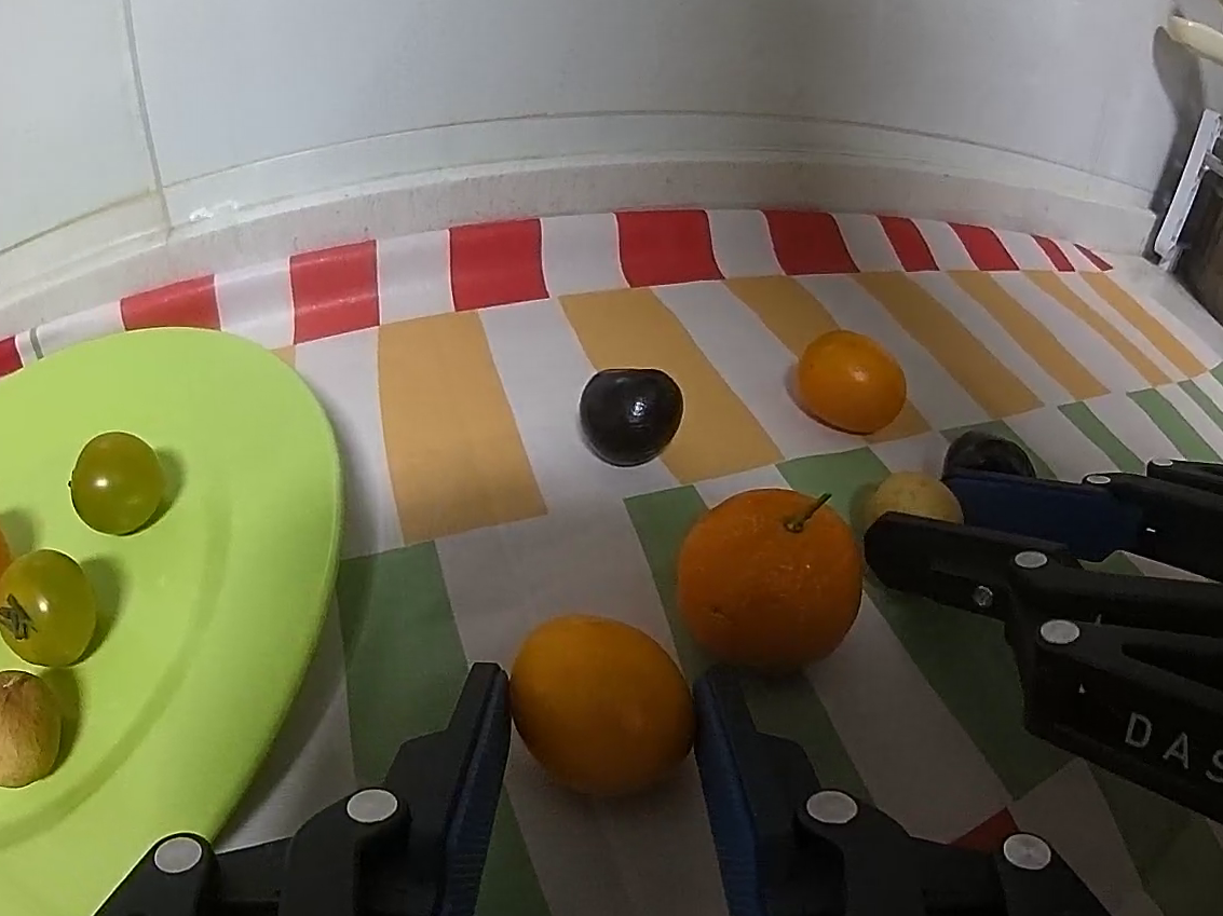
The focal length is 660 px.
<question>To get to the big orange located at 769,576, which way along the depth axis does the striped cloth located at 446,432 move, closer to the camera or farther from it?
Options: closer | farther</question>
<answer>closer</answer>
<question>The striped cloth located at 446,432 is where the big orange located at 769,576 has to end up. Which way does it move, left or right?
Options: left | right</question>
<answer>left</answer>
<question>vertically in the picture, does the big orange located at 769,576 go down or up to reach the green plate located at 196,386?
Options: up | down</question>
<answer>up</answer>
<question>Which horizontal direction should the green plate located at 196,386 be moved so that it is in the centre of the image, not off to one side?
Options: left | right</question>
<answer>right</answer>
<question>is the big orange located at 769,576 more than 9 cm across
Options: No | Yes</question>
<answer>No</answer>
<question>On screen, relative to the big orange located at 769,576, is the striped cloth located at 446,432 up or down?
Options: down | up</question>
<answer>up</answer>
